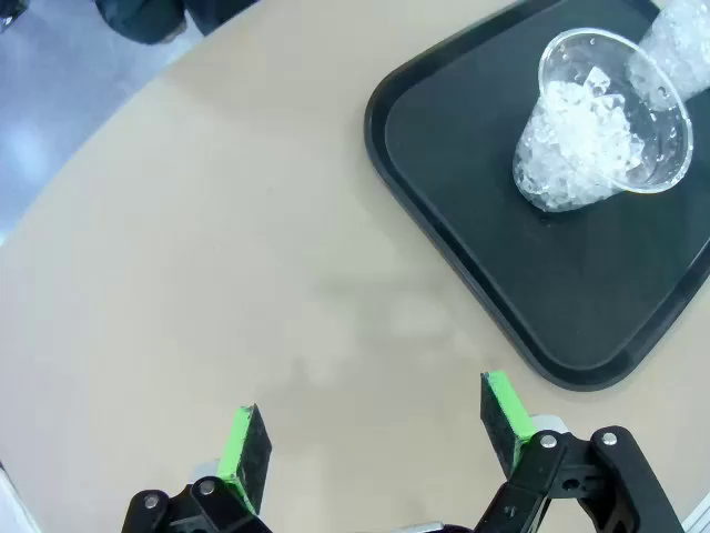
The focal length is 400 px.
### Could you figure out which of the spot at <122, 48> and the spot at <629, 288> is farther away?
The spot at <122, 48> is more distant.

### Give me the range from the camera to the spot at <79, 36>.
It's roughly 1.430 meters from the lens.

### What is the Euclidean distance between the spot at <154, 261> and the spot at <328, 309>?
Estimated: 0.138 meters.

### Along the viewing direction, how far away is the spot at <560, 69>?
It's roughly 0.171 meters from the lens.

